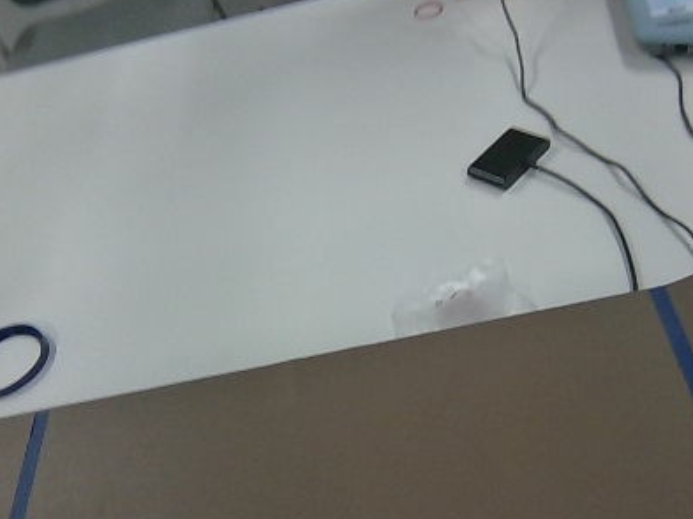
1. closer to camera: pixel (611,269) or pixel (658,117)?
pixel (611,269)
2. Is pixel (332,46) or is pixel (339,196) the farther one from the camera?
pixel (332,46)
3. Depth of pixel (164,272) from the viewer, in cm? A rough figure will do.
about 72 cm
4. Let me know the depth of pixel (692,166). I need it in cm. A rough figure will do.
about 63 cm
5. how about pixel (119,75), is it farther than 200 cm from the camera
Answer yes or no.
no
